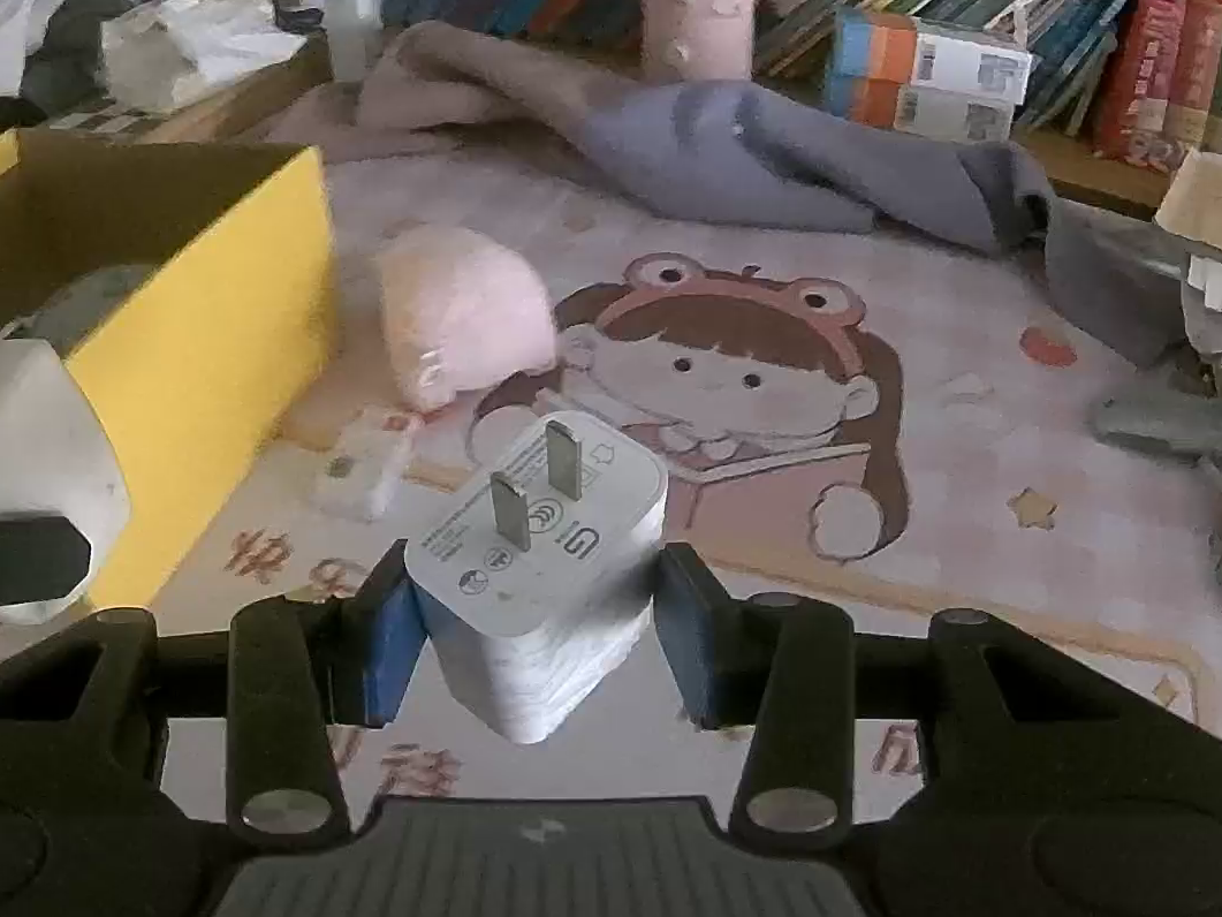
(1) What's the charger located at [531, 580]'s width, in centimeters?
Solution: 4.6
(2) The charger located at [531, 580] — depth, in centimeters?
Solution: 11.8
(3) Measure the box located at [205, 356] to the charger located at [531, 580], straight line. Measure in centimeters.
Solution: 27.3
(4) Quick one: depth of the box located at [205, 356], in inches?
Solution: 13.7
